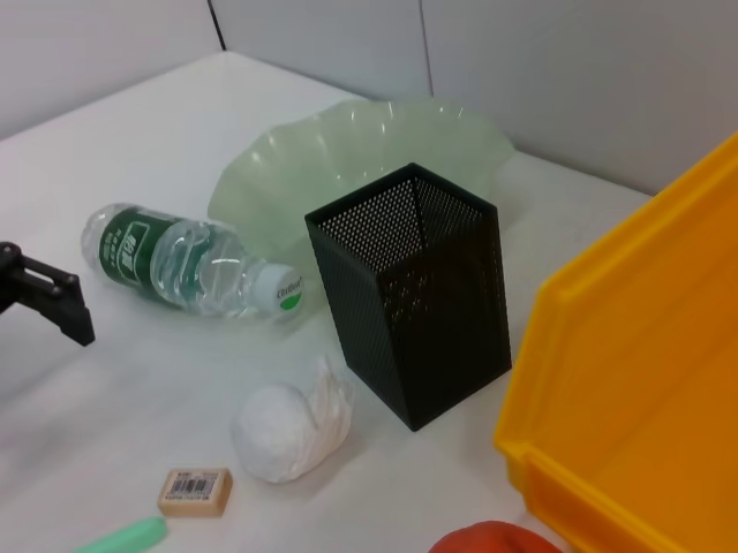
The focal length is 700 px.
<question>If a short strip of tape had to go all the way around its width, which is it less likely to reach around, the eraser or the pen holder @ column 398, row 273?</question>
<answer>the pen holder</answer>
<question>After mirroring the image left-to-right, is the eraser on the left or right side?</question>
<answer>right</answer>
<question>Moving sideways, through which edge could the bottle @ column 190, row 264 leave the frame only after the longer trip: right or left?</question>
<answer>right</answer>
